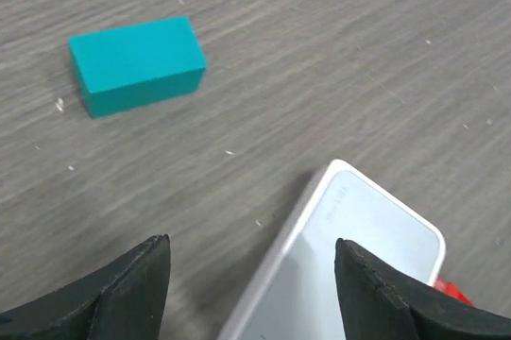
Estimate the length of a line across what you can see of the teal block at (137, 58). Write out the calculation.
Real span ≈ 3.2 cm
Edges: (129, 26), (149, 103)
Span in the image = √((149 - 129)² + (103 - 26)²) = 80 px
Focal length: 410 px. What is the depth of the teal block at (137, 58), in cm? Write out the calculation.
Depth = focal length × real span / span in the image = 410 × 3.2 / 80 = 16.4 cm
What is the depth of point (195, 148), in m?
0.189
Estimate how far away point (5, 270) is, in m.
0.153
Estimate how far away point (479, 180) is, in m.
0.244
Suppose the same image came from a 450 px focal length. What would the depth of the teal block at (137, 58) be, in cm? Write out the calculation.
Depth = focal length × real span / span in the image = 450 × 3.2 / 80 = 18.0 cm
